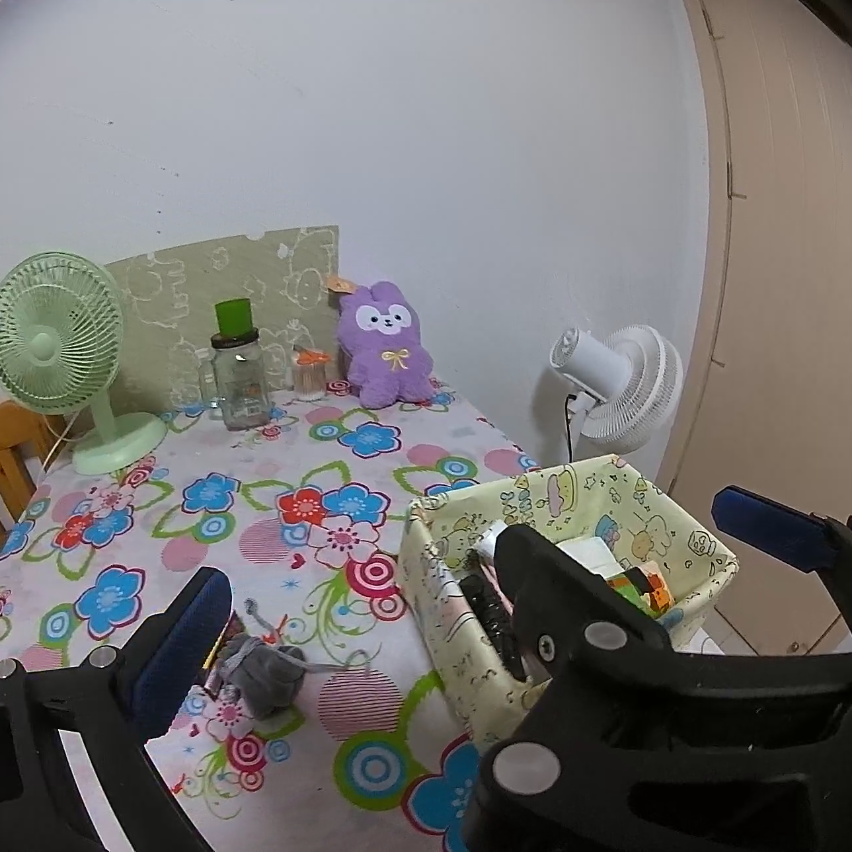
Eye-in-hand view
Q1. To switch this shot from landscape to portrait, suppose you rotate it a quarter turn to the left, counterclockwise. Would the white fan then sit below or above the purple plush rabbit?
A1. Above.

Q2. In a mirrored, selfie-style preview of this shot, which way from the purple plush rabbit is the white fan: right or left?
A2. Left.

